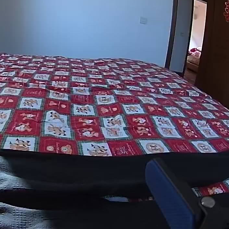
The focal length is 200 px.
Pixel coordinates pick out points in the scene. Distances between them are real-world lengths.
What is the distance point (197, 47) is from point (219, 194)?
4.900 meters

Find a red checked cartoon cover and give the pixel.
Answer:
[67, 108]

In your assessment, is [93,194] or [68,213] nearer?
[68,213]

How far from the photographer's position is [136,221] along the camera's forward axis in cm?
31.5

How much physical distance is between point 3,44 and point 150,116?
85.78 inches

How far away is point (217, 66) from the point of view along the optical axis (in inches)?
106.93

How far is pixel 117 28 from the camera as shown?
94.03 inches

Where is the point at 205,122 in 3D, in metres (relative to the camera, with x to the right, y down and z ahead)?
(0.394, 0.039, 0.790)

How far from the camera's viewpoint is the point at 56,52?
2.304m

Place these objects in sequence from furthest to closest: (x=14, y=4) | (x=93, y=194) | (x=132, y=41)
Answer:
(x=132, y=41) → (x=14, y=4) → (x=93, y=194)

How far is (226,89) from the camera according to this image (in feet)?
8.369

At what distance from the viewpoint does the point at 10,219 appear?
25.5 cm

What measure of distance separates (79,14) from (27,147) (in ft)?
7.180

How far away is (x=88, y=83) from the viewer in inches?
38.73

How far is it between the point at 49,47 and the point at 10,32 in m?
0.535

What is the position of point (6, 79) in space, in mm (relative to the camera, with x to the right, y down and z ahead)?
(-511, -172, 845)

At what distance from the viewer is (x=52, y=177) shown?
1.180 ft

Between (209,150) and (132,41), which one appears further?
(132,41)
